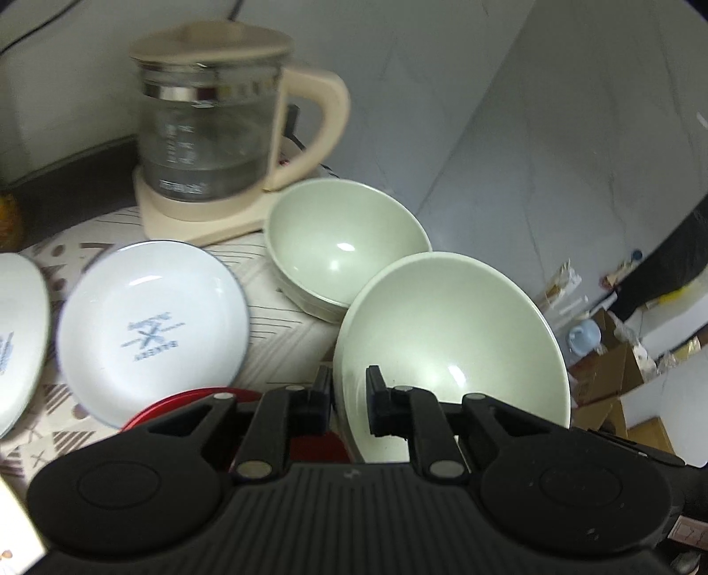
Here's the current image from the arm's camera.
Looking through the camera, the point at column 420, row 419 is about 8.4 cm away.
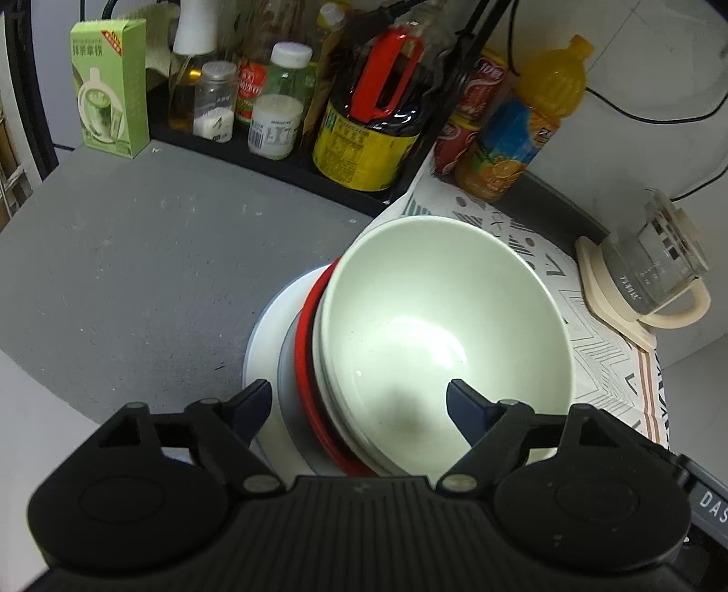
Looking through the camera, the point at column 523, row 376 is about 19.5 cm away.
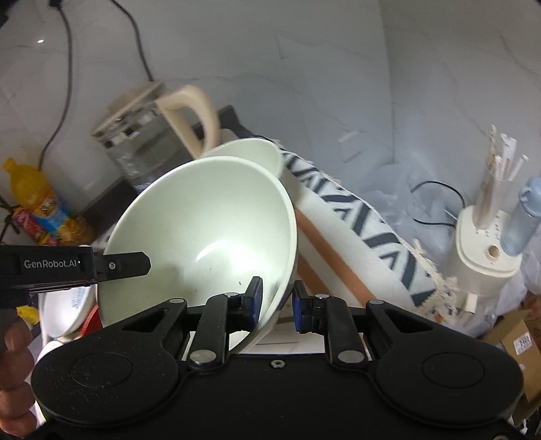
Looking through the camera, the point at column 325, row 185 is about 32.5 cm away.
